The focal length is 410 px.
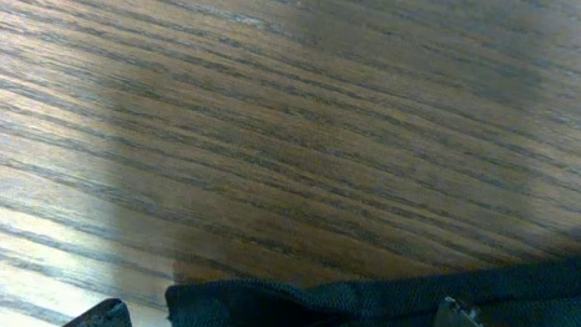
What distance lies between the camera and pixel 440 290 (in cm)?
10.3

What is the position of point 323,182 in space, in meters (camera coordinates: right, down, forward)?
(0.009, 0.005, 0.106)

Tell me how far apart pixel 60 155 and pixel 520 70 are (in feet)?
0.40

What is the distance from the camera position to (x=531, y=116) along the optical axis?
10.5 cm

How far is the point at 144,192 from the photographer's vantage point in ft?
0.35

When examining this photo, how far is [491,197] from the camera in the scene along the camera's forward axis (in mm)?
106

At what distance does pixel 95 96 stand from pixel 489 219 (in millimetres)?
108

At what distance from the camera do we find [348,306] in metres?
0.10

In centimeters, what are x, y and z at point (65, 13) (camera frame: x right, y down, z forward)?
(-5.7, -3.8, 10.3)

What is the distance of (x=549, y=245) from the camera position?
0.11m

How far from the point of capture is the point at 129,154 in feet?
0.35

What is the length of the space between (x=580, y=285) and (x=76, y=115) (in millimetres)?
135

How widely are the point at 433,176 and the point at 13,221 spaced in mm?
113

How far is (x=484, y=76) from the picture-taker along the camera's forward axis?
10.4 centimetres

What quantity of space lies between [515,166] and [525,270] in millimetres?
27

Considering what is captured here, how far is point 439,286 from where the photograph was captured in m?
0.10

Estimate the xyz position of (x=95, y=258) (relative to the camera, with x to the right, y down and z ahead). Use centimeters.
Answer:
(-5.3, 2.6, 10.8)

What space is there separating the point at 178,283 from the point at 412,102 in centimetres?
7.8
